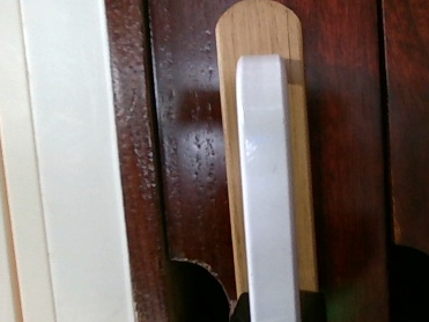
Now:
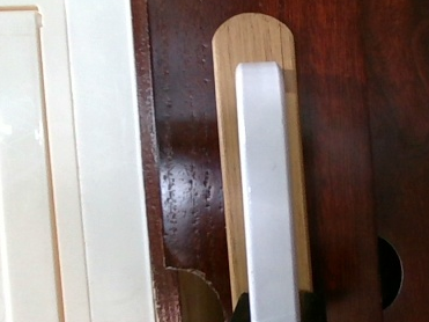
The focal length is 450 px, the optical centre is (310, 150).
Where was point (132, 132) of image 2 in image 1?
[105, 115]
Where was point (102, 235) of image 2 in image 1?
[70, 245]
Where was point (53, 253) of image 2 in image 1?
[10, 266]
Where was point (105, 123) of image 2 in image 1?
[71, 102]
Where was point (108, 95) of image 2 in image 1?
[73, 66]
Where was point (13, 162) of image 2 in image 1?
out of view
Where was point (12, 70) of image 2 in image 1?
out of view
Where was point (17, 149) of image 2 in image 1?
out of view
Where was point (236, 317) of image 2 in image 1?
on the gripper
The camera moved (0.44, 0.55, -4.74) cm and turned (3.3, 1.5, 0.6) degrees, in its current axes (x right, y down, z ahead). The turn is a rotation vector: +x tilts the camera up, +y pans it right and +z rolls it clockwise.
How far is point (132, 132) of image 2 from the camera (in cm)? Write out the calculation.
Match in image 1: (105, 115)
Lens distortion: small
Without the rotation = (105, 115) rotated by (-3.3, -1.5, -0.6) degrees = (91, 143)
Shift in x = 91 - 132 = -41 px
Pixels from centre = 91 - 310 = -219 px
Depth = (focal length * move right - pixels from centre * move ahead) / shift = (450 * 0.44 - (-219) * (-4.74)) / (-41) = (198 - 1038.06) / (-41) = -840.06 / (-41) = 20.5 cm
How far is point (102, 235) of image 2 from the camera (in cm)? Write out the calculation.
Match in image 1: (70, 245)
Lens distortion: small
Without the rotation = (70, 245) rotated by (-3.3, -1.5, -0.6) degrees = (52, 277)
Shift in x = 52 - 102 = -50 px
Pixels from centre = 52 - 310 = -258 px
Depth = (focal length * move right - pixels from centre * move ahead) / shift = (450 * 0.44 - (-258) * (-4.74)) / (-50) = (198 - 1222.92) / (-50) = -1024.92 / (-50) = 20.5 cm
